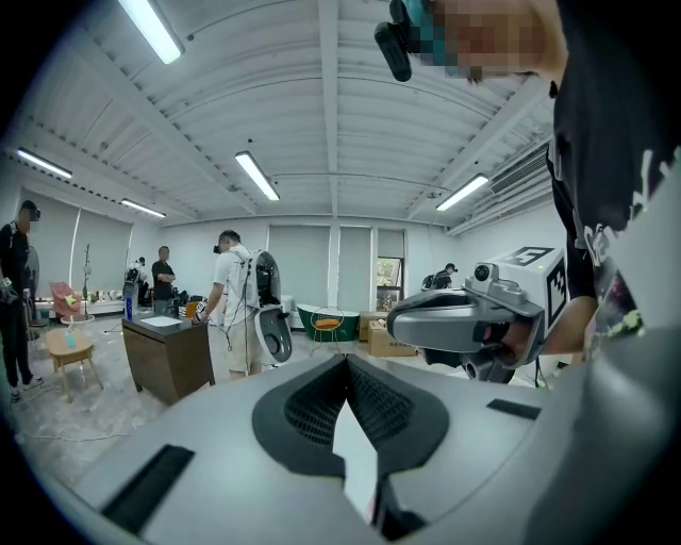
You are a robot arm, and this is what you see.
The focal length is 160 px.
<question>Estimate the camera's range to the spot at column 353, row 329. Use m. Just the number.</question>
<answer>3.031</answer>
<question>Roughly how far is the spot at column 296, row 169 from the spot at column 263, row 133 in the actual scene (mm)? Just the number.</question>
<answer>799</answer>
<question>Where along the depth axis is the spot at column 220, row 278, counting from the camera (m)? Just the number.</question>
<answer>1.025</answer>
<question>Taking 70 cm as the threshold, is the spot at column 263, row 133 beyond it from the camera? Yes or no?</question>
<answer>yes</answer>
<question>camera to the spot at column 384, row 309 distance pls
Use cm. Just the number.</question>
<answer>379.5</answer>
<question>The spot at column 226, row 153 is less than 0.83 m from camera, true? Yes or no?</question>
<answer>no</answer>
